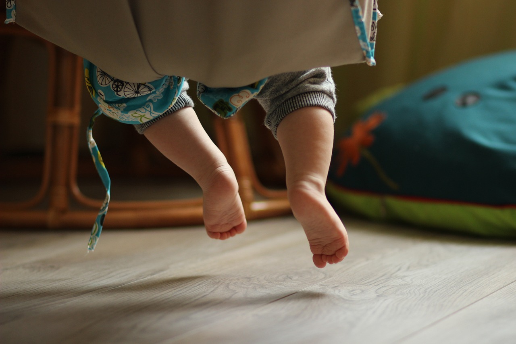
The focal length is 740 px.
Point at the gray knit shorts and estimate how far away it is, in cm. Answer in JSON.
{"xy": [278, 96], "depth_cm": 90.0}
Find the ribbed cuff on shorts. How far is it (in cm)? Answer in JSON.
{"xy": [298, 105], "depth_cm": 87.7}
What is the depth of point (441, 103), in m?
1.307
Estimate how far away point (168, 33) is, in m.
0.800
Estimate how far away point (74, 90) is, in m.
1.293
